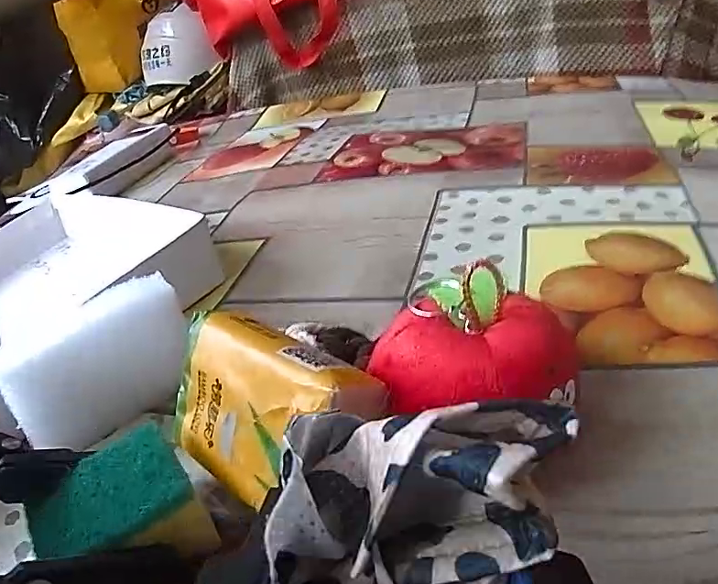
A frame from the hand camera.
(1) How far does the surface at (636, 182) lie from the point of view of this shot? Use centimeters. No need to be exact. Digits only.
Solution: 34
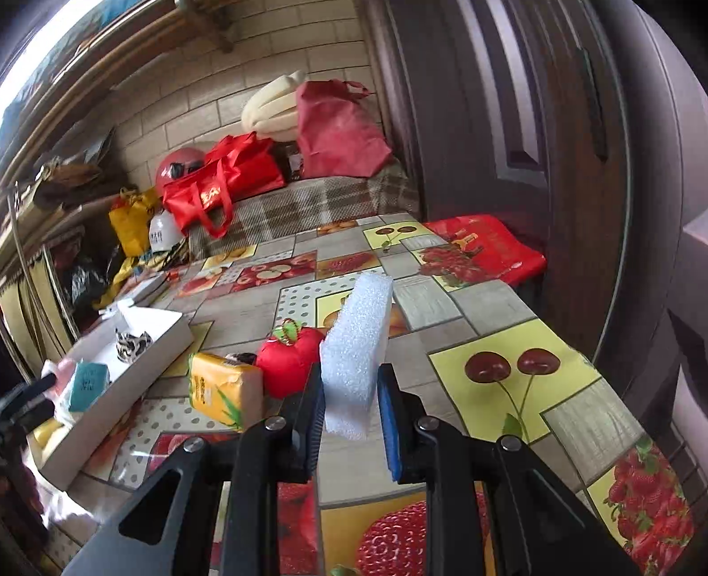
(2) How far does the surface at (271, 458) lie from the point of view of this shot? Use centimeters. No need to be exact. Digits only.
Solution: 6
